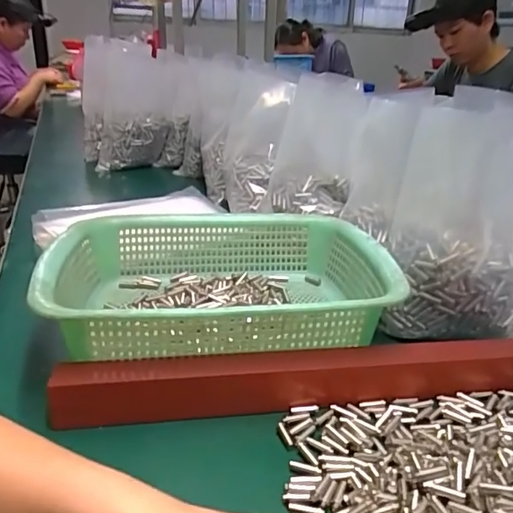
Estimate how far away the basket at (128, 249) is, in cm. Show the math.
Endpoints: (26, 295), (409, 285)
Physical size: about 36.6 cm
Size in pixels = sqrt((409 - 26)^2 + (295 - 285)^2) = 383 px
Focal length: about 480 px
Distance from the camera = focal length * physical size / size in pixels = 480 * 36.6 / 383 = 45.9 cm
